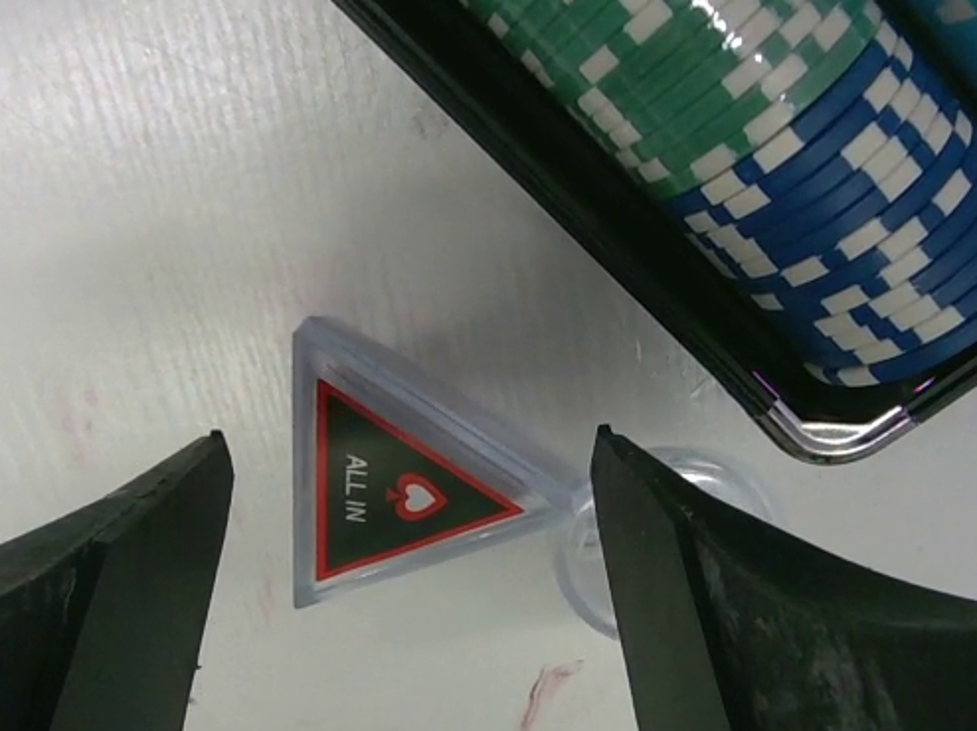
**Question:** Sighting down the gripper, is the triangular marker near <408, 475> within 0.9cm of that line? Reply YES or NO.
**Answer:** NO

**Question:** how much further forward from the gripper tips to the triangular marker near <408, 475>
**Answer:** 7mm in the pointing direction.

